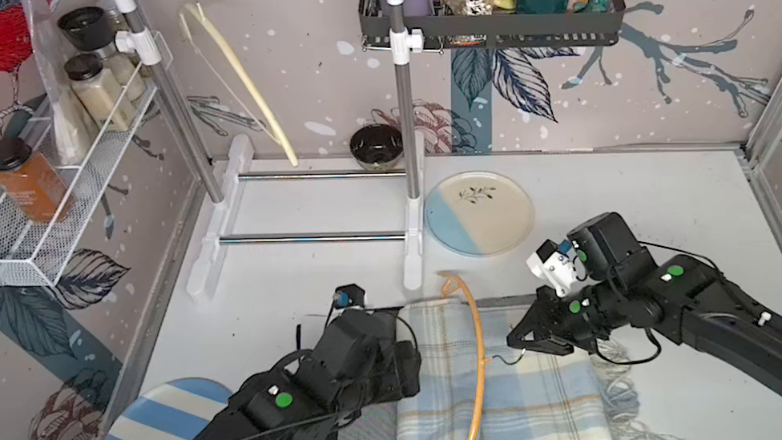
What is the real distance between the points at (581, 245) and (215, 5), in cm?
77.6
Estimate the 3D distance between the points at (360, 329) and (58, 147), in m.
0.449
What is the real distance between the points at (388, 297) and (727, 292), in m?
0.595
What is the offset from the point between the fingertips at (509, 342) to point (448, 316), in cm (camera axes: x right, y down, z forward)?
-8.1, -0.5, 14.9
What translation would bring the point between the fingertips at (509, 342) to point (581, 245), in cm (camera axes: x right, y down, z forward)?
7.0, -13.8, -11.4
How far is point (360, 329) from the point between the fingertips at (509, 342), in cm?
25.0
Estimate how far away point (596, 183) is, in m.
1.199
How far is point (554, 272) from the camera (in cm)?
76.8
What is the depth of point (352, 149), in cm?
118.6
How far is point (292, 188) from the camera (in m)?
1.161
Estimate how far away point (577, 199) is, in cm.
117.9
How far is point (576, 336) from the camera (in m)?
0.697
